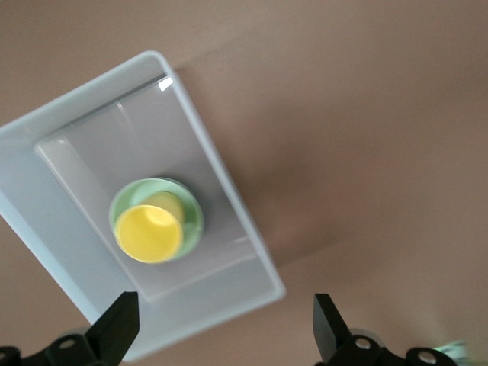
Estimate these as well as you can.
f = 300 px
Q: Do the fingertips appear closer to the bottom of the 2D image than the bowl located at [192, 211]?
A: Yes.
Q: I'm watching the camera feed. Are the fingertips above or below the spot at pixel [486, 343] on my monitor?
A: In the camera image, the fingertips are above the spot at pixel [486, 343].
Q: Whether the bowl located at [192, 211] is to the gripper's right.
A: No.
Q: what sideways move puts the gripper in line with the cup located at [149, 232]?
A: 10.7cm left.
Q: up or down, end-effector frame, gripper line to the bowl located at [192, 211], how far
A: The bowl located at [192, 211] is 0.6cm up.
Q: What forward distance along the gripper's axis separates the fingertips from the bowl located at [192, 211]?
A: 24.4cm forward.
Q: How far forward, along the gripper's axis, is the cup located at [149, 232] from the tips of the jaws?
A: 19.0cm or so.
